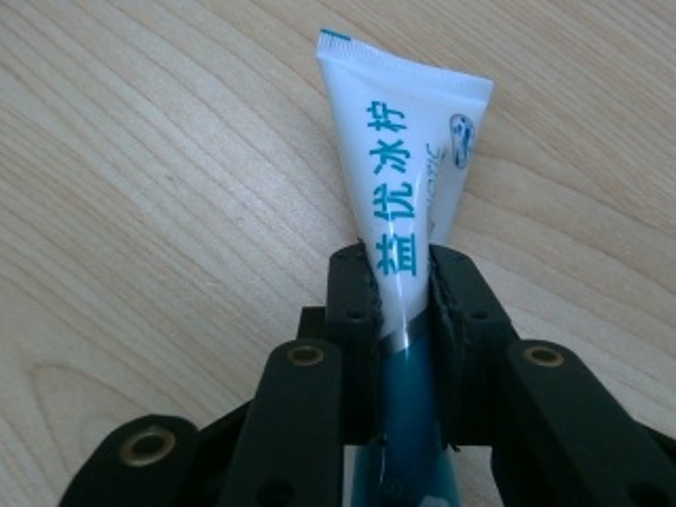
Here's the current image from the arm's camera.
Which is closer: the white tube at column 406, row 159, pixel column 199, row 36? Answer: the white tube at column 406, row 159
Estimate the distance from the camera to pixel column 332, row 197. Give it in centimetres. Roughly is fine. Don't use digits. Answer: thirteen centimetres
Where along the depth axis is pixel column 70, row 121, counting from the camera (centimetres)? Roughly is fine. Don't use digits. Answer: fourteen centimetres
What's the depth of pixel column 658, row 273 in this frame (centimetres)? Roughly is fine. Don't use digits. Answer: twelve centimetres
How far is pixel column 79, row 355 from where the picture was taken (centimetres)? Roughly is fine. Don't use digits. Answer: twelve centimetres
What's the distance from my viewpoint to pixel column 254, row 201 (centimetres)? Roughly is fine. Don't use digits. Answer: thirteen centimetres
